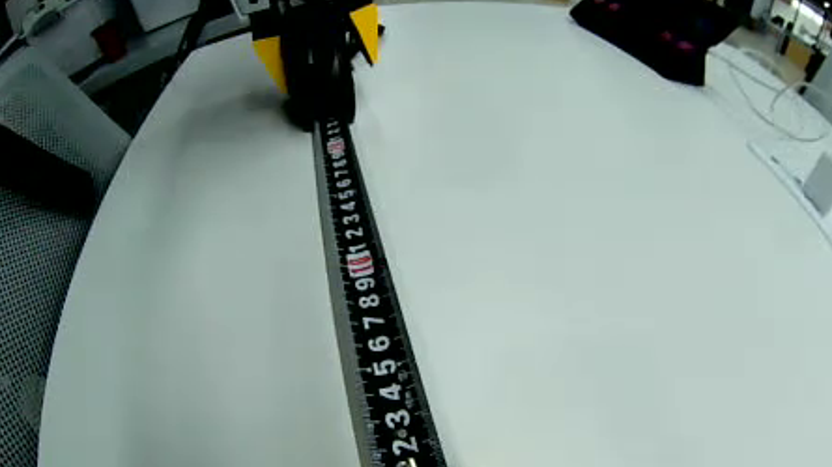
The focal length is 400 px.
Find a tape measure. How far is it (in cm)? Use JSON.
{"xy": [387, 402], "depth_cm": 13.9}
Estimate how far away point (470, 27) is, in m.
0.391
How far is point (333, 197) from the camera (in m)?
0.208
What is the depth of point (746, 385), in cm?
13.9
